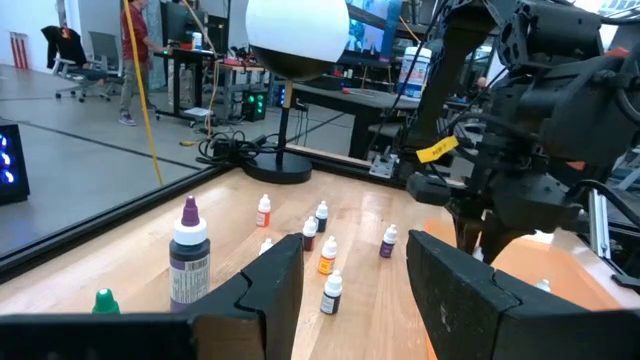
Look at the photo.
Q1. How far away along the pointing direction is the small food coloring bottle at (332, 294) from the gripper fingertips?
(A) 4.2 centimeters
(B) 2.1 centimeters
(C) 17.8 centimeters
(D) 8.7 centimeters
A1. (C)

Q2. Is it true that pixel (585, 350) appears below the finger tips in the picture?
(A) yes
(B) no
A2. (A)

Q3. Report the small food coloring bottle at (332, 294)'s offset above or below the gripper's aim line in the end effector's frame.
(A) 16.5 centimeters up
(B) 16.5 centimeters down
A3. (B)

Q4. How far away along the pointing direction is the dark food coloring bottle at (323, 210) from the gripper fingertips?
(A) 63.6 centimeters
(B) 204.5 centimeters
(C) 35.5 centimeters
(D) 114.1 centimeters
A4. (C)

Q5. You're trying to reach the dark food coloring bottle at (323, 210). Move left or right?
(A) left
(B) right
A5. (A)

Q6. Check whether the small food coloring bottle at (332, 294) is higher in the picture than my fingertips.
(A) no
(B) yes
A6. (A)

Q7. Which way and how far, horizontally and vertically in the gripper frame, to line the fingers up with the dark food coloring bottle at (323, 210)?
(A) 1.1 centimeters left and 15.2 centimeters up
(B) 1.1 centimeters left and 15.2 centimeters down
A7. (B)

